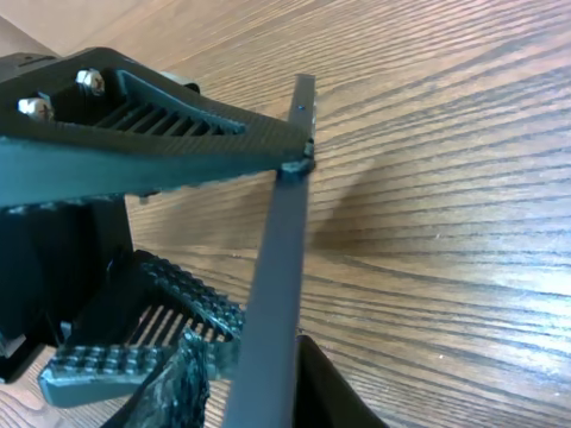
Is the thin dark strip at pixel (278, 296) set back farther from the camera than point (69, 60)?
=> no
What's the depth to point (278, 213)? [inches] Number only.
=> 3
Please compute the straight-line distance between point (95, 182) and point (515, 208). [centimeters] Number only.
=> 18
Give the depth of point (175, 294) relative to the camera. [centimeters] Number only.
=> 16
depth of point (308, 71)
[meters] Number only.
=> 0.29
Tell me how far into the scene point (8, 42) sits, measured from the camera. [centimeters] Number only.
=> 72
